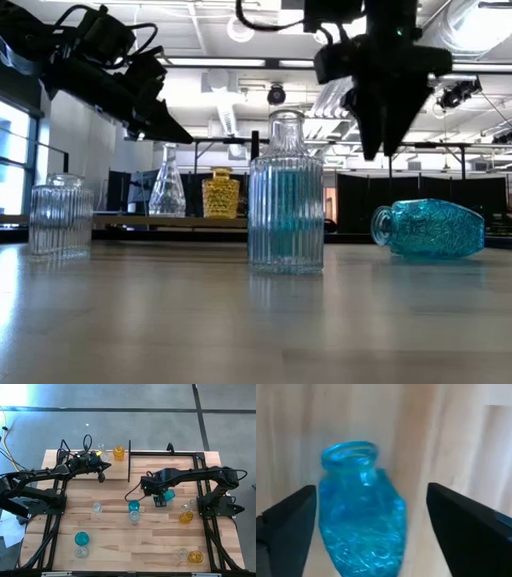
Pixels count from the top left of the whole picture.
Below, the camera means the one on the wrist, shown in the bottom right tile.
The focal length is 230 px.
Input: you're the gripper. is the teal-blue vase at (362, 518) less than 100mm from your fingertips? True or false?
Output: True
